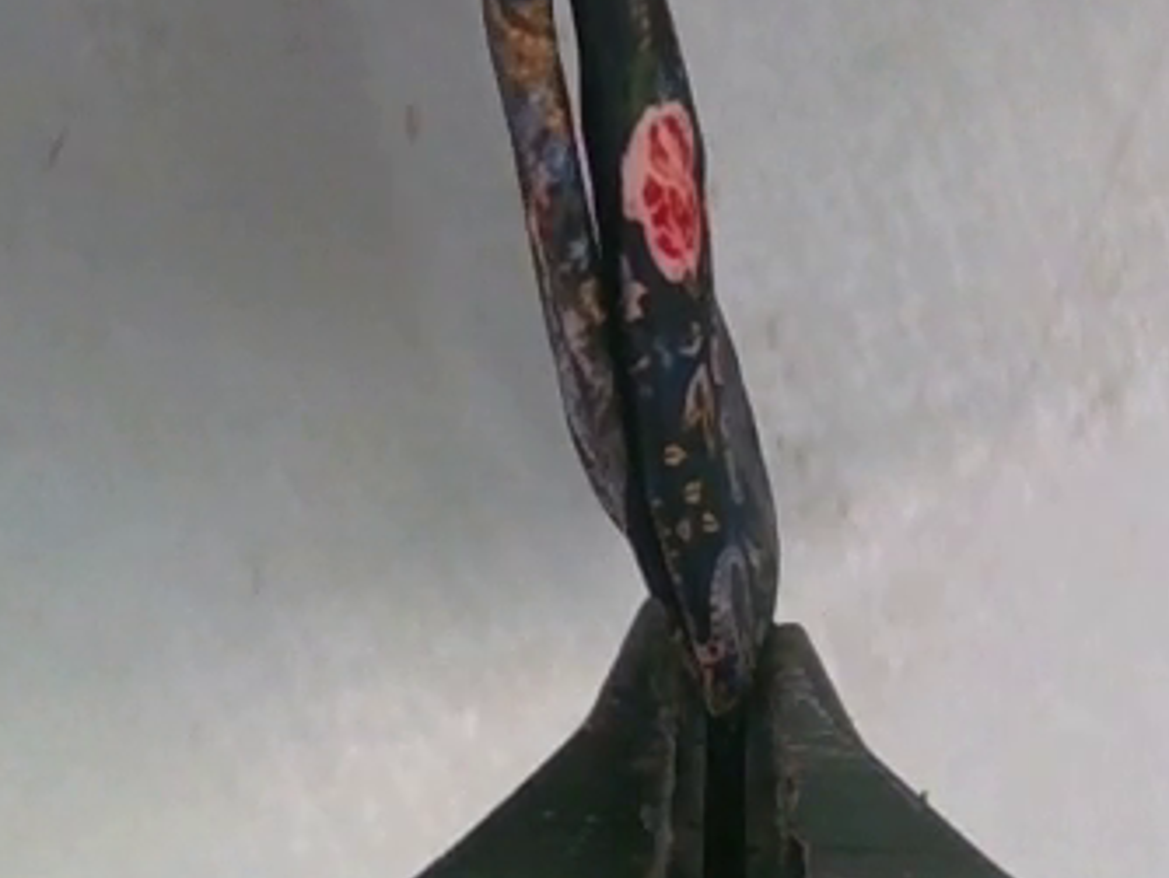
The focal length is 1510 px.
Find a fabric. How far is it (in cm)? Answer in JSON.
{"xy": [691, 494], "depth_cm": 11.1}
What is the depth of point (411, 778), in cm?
17.9
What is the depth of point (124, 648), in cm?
16.9
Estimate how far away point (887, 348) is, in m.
0.172
